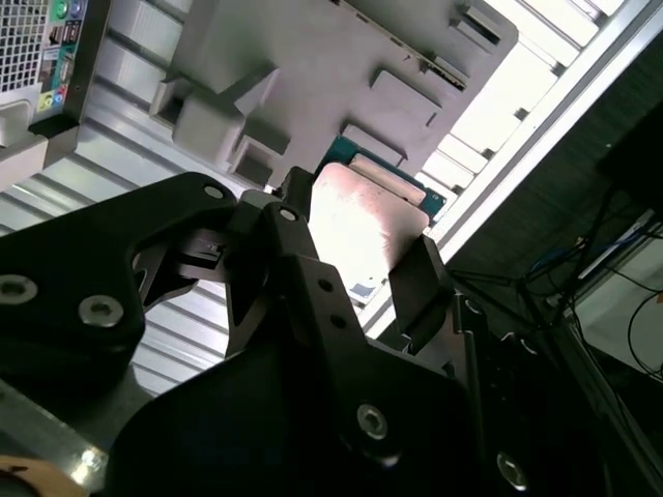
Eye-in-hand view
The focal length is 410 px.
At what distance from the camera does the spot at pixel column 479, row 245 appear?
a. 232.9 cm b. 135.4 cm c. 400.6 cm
b
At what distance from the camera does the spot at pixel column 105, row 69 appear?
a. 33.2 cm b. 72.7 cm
a
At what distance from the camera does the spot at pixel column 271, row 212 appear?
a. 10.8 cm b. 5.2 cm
a
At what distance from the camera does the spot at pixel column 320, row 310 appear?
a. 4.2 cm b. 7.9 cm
b
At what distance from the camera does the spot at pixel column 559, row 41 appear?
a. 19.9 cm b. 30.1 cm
b
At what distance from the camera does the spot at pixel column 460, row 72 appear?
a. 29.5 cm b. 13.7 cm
a
